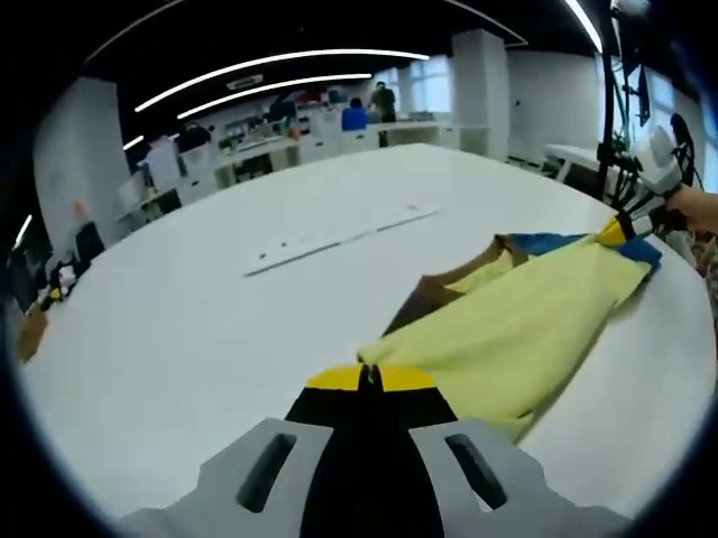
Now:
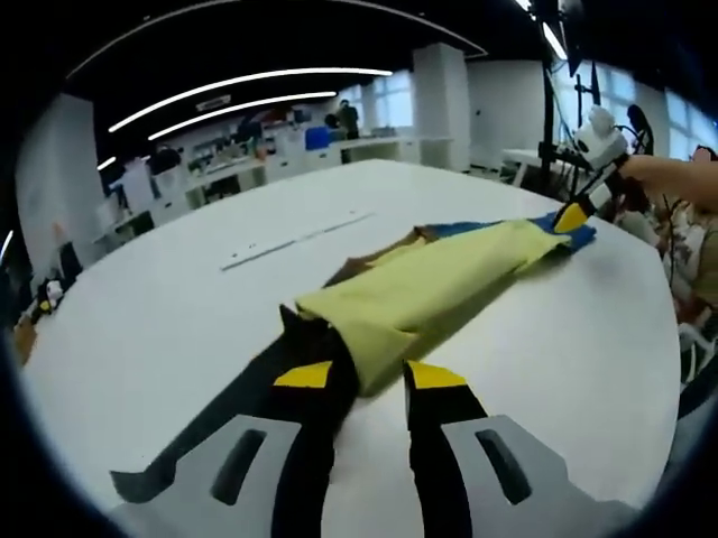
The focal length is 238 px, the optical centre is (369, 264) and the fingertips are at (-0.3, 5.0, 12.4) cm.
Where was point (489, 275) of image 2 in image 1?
[593, 318]
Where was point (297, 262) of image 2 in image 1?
[345, 269]
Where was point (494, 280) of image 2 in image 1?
[597, 324]
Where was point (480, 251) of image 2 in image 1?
[578, 283]
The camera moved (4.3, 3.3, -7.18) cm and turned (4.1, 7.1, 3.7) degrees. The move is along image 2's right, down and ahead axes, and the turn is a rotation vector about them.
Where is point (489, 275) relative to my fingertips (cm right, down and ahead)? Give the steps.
Same point in image 1: (593, 318)
Lens distortion: too large to triangulate
Depth by eye ≈ 22.8 cm
Right of the camera ≈ 12.7 cm
Down from the camera ≈ 1.1 cm
From the fingertips = (right, down, depth) - fingertips = (12.7, 1.1, 22.8) - (-0.3, 5.0, 12.4) = (13.0, -3.9, 10.4) cm
Between the fingers? no
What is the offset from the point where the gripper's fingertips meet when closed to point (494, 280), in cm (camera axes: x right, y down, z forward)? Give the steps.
Same point in image 1: (597, 324)
Lens distortion: too large to triangulate
Depth by eye ≈ 22.9 cm
Right of the camera ≈ 13.3 cm
Down from the camera ≈ 1.7 cm
From the fingertips = (right, down, depth) - fingertips = (13.3, 1.7, 22.9) - (-0.3, 5.0, 12.4) = (13.6, -3.3, 10.5) cm
Between the fingers? no
